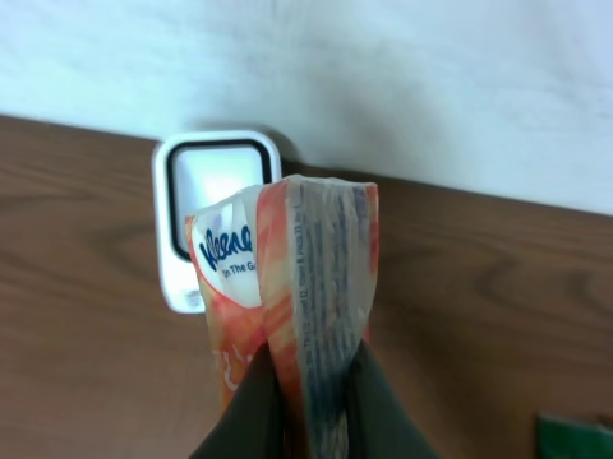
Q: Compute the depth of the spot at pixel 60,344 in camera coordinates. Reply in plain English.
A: From the viewpoint of this photo, the spot at pixel 60,344 is 31.4cm away.
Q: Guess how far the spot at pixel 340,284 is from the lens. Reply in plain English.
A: The spot at pixel 340,284 is at a depth of 8.3cm.
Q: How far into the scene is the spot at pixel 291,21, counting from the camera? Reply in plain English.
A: The camera sees the spot at pixel 291,21 at a depth of 25.4cm.
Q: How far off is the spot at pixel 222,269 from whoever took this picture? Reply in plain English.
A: From the lens, the spot at pixel 222,269 is about 9.4cm away.
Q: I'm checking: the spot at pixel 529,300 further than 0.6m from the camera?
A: No
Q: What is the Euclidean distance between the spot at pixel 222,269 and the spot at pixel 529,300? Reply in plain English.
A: Going straight from the spot at pixel 222,269 to the spot at pixel 529,300 covers 36.9cm.
